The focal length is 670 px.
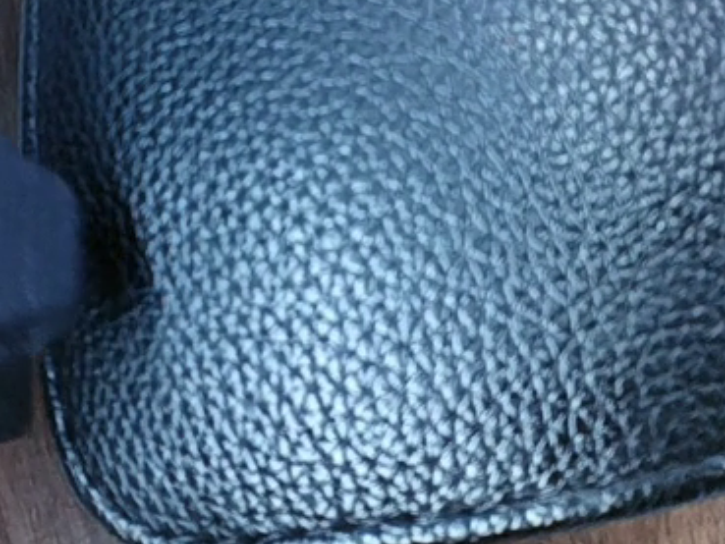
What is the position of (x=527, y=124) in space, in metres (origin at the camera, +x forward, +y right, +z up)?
(0.060, 0.016, 0.014)

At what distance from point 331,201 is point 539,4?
0.093 ft

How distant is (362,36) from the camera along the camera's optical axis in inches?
2.51

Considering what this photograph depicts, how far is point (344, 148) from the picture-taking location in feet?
0.21

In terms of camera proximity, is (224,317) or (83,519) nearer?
(224,317)

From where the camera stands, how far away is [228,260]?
0.07 meters

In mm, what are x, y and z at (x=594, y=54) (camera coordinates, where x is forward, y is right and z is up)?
(59, 23, 21)

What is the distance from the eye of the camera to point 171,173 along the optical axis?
6.7 centimetres

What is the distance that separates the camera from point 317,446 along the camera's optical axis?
0.206 ft

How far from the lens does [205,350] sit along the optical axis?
0.215 ft

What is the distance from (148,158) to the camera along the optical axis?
6.8 centimetres

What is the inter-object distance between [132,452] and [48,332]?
0.02m

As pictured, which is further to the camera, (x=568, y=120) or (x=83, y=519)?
(x=83, y=519)

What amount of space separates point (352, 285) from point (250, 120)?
0.02 meters

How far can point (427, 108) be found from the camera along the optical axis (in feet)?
0.20

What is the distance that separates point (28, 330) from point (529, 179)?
0.159 ft

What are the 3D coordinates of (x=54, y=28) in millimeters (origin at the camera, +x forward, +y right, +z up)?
(73, -39, 30)

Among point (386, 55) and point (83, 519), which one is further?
point (83, 519)

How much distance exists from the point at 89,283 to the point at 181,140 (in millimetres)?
19

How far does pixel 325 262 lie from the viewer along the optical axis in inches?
2.49
